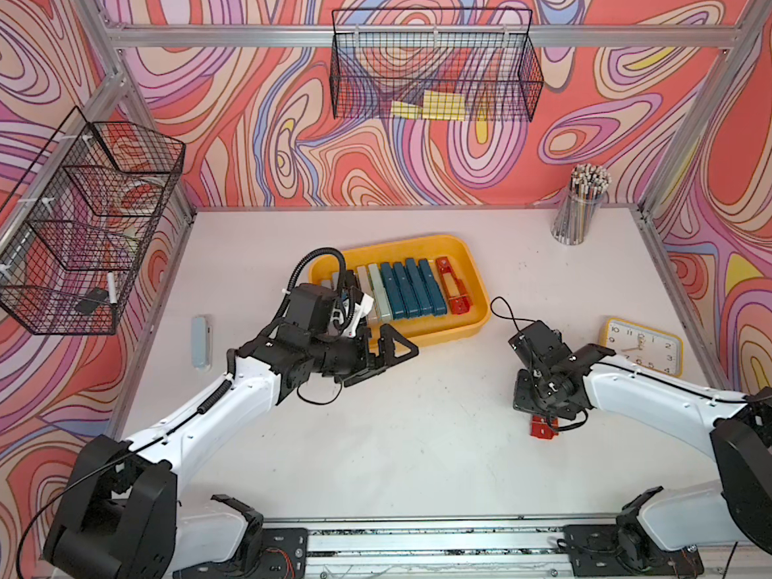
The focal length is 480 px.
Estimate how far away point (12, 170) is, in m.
0.702
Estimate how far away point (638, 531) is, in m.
0.655
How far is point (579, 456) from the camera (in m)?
0.846
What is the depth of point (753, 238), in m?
0.905
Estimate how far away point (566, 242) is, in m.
1.154
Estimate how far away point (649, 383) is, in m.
0.559
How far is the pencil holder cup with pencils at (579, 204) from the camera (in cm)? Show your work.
Edges: (564, 243), (594, 165)
True size ≈ 19.9 cm
Size in pixels = √((594 - 564)² + (243 - 165)²) = 84 px
Distance = focal length · true size / size in pixels = 480 · 19.9 / 84 = 113.7 cm
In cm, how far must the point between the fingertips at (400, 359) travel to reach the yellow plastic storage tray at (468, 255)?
34.1
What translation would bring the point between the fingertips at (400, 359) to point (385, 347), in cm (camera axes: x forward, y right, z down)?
-9.2, -2.3, -3.8
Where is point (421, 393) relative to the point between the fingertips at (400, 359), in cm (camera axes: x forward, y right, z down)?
11.7, 4.0, 9.0
